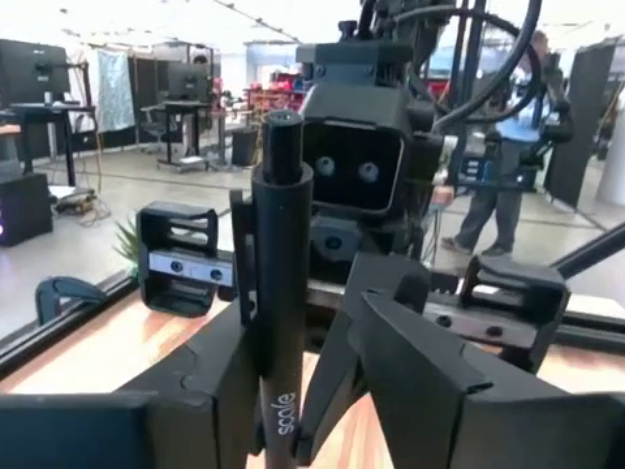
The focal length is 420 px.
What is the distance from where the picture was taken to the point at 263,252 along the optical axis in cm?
8.1

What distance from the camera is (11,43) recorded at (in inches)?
126.96

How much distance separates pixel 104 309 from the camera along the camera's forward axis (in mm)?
568

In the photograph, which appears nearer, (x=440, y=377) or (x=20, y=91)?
(x=440, y=377)

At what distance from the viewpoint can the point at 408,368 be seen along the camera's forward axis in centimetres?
7.7

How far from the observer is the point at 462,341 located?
3.09 inches

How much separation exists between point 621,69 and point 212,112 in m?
4.301

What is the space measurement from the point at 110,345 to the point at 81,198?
3741 mm

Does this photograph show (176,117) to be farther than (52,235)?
Yes

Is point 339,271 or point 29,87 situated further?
point 29,87

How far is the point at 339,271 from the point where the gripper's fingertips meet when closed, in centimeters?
8.5

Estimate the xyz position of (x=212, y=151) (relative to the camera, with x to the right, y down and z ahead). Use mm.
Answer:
(-1359, -1121, 5642)

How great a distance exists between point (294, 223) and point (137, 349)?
48.1 centimetres

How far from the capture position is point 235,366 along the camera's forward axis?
0.068 meters

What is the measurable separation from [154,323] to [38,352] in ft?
0.456

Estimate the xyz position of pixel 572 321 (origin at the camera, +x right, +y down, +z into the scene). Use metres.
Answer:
(0.354, 0.119, 0.604)

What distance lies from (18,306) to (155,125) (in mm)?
3638

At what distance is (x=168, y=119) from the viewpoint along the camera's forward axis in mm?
5231

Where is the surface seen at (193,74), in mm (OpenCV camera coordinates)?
(-1461, -1949, 5049)

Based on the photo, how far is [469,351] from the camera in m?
0.075

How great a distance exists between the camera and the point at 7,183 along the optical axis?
2837mm

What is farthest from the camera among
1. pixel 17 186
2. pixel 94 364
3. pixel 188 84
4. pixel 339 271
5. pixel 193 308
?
pixel 188 84

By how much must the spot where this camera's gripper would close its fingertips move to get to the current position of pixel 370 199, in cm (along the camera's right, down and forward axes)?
(2.5, -3.6, 8.4)

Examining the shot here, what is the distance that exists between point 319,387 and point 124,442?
11.3cm

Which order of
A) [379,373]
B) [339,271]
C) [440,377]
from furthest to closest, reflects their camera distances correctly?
[339,271] > [379,373] > [440,377]

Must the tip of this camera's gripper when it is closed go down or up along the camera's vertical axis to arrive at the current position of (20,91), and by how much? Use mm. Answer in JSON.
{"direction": "up", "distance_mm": 1215}

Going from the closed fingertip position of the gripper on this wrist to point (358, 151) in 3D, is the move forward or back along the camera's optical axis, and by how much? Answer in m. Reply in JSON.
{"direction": "forward", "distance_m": 0.075}
